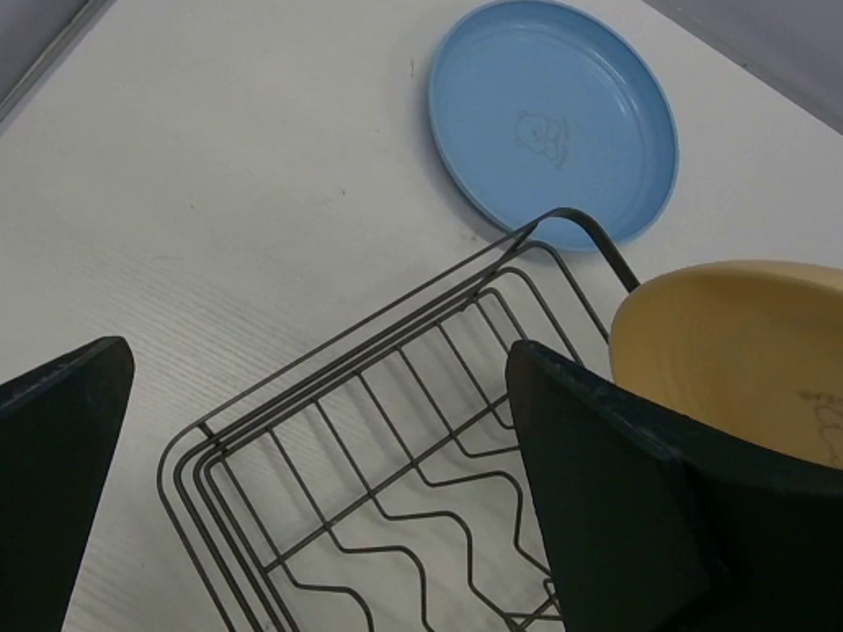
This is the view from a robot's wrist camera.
How far is the yellow plate at pixel x=753, y=348 laterally from where the fingertips are? Tell me briefly.
Approximately 16.6 cm right.
How long is a straight line from the fingertips to the blue plate at pixel x=551, y=118? Answer in a sentence.
It measures 39.0 cm.
Tell me how much farther the gripper must advance to line up with the yellow plate at pixel x=753, y=348. Answer in a sentence.
It's 5.4 cm.
